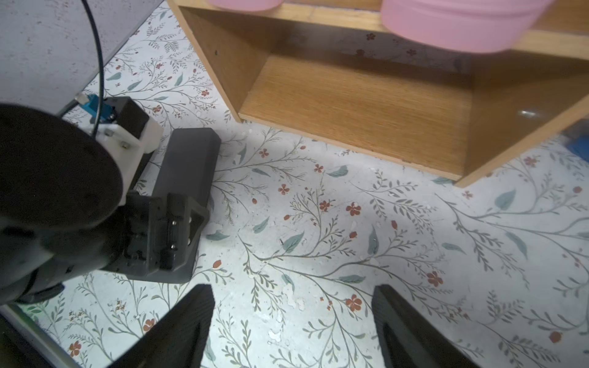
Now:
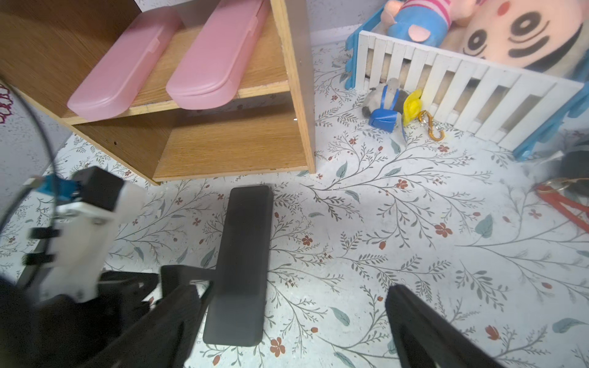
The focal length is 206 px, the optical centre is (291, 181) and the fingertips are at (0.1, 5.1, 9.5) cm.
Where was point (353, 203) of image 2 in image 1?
[517, 256]
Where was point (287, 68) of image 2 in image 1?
out of view
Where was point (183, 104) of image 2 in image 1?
[392, 23]
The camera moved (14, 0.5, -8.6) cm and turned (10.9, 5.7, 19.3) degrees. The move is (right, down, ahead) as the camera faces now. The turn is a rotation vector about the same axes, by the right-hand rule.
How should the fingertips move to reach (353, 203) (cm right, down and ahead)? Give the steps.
Match in image 1: (517, 256)
Lens distortion: small
Without the rotation = (517, 256) rotated by (-10.9, -5.7, -19.3) degrees = (503, 218)
Parallax in x = 503 - 353 = 150 px
Pixels from centre = 503 - 291 = 212 px
Depth = (focal length · move right - pixels from centre · move ahead) / parallax = (206 · 14 - 212 · (-8.6)) / 150 = (2884 - (-1823.2)) / 150 = 4707.2 / 150 = 31.4 cm
Right of the camera ≈ 9.4 cm
Down from the camera ≈ 3.1 cm
From the fingertips = (right, down, depth) - fingertips = (9.4, 3.1, 31.4) - (0.1, 5.1, 9.5) = (9.3, -2.0, 21.9) cm
Between the fingers? no
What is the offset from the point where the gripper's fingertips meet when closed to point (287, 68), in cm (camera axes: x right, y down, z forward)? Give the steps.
Match in image 1: out of view, so can't triangulate
Depth by eye ≈ 19.6 cm
Right of the camera ≈ -0.4 cm
Down from the camera ≈ -10.1 cm
From the fingertips = (right, down, depth) - fingertips = (-0.4, -10.1, 19.6) - (0.1, 5.1, 9.5) = (-0.5, -15.2, 10.1) cm
Between the fingers? no
